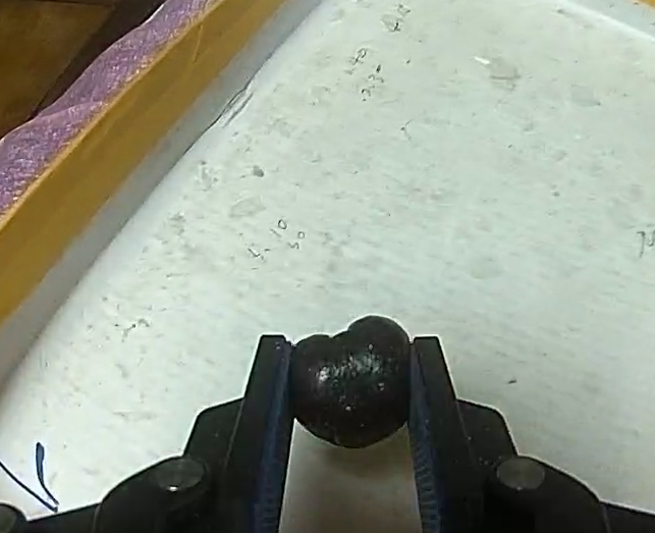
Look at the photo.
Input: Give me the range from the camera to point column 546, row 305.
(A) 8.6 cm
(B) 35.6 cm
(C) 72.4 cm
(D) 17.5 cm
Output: D
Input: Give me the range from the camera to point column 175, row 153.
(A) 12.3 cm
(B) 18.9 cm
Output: B
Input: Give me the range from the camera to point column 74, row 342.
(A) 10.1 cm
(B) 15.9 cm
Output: B
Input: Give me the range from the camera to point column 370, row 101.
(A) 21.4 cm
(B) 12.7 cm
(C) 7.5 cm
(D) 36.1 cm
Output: A
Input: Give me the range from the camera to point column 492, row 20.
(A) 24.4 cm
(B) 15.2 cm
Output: A
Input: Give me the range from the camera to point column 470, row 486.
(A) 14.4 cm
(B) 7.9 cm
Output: B
